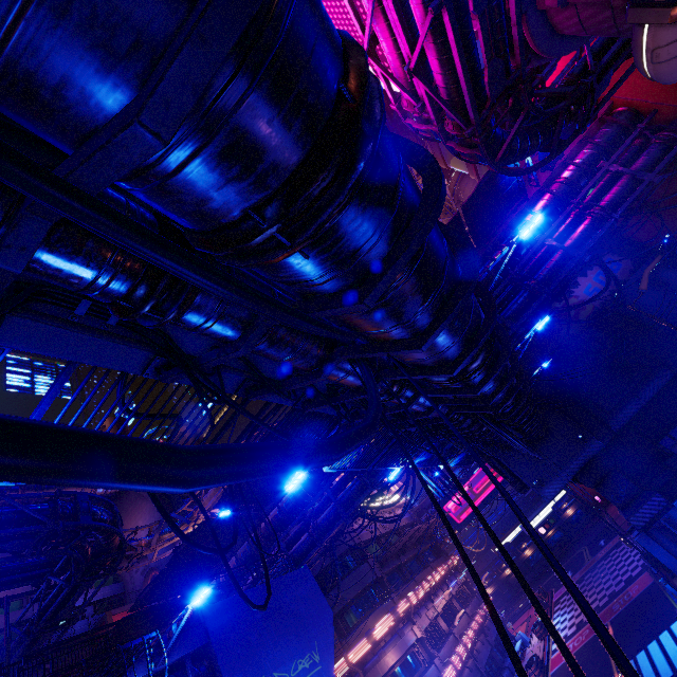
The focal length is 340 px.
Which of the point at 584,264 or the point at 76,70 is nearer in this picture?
the point at 76,70

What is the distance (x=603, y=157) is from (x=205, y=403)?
81.7ft

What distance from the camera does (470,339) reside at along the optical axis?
5.39 meters

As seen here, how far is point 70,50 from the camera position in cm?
133

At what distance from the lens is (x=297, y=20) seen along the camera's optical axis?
1727 millimetres

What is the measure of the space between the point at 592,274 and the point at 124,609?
186 ft

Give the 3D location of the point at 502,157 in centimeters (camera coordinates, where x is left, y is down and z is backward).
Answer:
(-640, -706, -1318)

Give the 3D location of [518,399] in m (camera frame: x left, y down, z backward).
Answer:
(-5.94, 2.00, -11.14)

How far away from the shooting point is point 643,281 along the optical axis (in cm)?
1121

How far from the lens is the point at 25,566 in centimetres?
2164

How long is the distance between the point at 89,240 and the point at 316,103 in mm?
1822

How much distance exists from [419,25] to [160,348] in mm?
11550

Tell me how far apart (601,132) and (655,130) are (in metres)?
2.56

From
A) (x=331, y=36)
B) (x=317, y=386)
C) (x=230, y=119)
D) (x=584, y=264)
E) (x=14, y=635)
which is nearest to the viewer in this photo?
(x=230, y=119)

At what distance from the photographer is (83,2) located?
1.24 meters

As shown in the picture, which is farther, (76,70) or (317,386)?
(317,386)

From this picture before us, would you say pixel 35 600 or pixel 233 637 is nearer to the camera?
pixel 233 637

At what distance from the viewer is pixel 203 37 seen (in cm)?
134

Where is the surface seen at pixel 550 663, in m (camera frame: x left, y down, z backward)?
(-16.67, 25.57, -26.61)

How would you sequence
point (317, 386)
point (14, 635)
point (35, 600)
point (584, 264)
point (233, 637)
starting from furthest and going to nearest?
point (14, 635) > point (35, 600) > point (584, 264) > point (233, 637) > point (317, 386)

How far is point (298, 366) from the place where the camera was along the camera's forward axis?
4770 mm

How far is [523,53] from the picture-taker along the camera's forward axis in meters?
10.7

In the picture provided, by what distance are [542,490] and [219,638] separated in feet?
75.7
